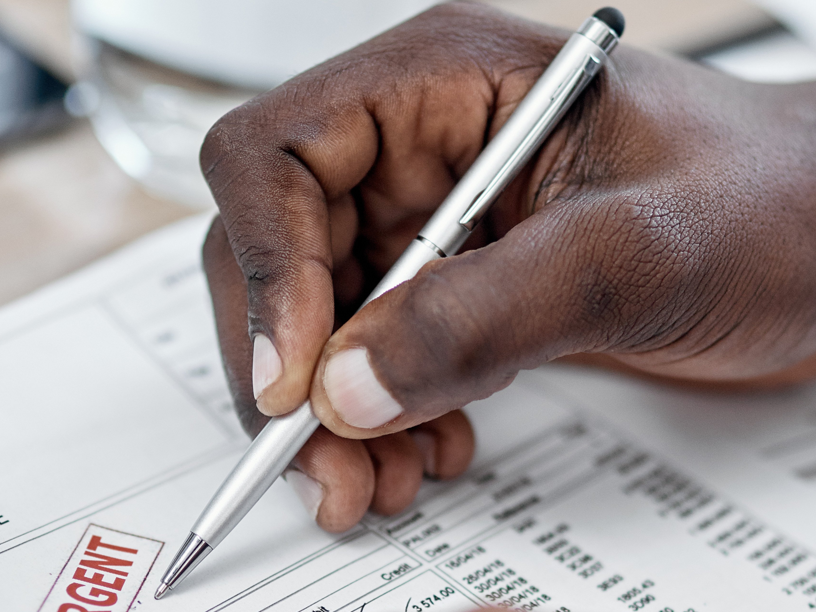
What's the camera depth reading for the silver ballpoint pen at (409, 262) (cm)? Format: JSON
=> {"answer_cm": 37.6}
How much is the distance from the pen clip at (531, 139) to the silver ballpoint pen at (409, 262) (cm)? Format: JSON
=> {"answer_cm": 3.1}
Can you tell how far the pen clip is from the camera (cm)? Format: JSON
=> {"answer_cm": 38.1}
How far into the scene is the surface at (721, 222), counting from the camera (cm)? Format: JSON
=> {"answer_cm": 39.2}
